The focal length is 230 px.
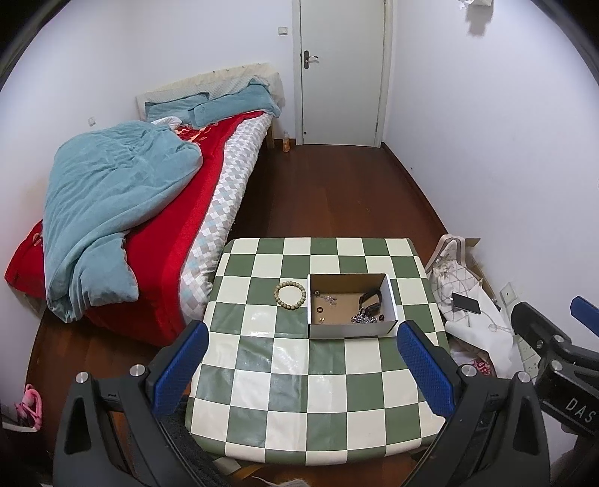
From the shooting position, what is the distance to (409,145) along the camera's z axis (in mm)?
1634

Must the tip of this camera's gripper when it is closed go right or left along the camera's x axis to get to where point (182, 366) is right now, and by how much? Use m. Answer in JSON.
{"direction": "left", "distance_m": 0.051}

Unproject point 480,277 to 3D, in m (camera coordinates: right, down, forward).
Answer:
(0.849, 0.109, 0.845)

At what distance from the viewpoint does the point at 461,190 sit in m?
1.03

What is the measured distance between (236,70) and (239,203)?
1706 millimetres

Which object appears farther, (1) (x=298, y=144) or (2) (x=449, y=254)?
(1) (x=298, y=144)

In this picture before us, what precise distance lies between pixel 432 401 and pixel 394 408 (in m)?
0.40

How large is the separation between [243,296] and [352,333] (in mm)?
267

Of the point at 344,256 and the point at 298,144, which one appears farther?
the point at 298,144

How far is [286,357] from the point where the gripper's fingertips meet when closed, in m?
0.36

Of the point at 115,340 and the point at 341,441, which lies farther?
the point at 115,340

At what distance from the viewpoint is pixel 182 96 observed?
5.467 ft

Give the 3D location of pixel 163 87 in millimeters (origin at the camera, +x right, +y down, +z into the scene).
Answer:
(-1429, -1732, 1577)

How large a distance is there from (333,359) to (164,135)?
1125 mm

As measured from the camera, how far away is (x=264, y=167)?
6.270 feet

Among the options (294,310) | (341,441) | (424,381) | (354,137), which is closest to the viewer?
(424,381)

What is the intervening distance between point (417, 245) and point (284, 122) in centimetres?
174.7

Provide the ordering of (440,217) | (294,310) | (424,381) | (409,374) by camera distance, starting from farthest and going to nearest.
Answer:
(440,217)
(294,310)
(409,374)
(424,381)

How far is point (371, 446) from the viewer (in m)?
0.30

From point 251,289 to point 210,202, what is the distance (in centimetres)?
40.4

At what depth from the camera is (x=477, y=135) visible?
78.8cm

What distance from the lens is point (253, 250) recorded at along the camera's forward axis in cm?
64.1

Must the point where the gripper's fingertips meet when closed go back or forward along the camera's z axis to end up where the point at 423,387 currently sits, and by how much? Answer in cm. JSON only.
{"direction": "back", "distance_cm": 5.3}

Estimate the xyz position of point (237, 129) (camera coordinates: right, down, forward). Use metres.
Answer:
(-0.424, -0.837, 1.331)

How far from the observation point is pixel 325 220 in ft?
4.60

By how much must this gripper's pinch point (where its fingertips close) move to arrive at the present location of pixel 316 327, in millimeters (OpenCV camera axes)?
(29, 105, 295)

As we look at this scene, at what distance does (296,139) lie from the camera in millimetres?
2214
